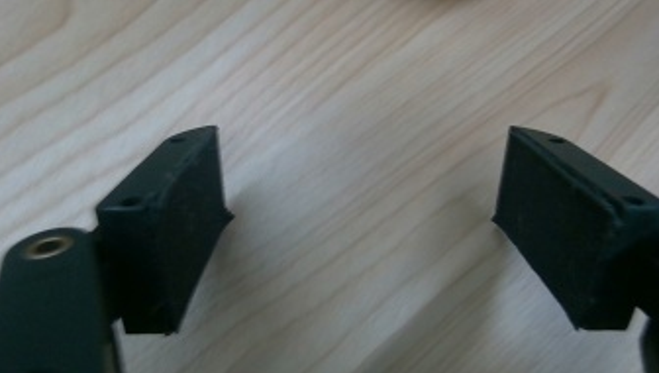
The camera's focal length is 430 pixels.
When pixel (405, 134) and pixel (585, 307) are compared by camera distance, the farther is pixel (405, 134).
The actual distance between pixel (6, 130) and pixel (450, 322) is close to 13.0 cm.
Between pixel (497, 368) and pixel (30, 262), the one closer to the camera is pixel (30, 262).
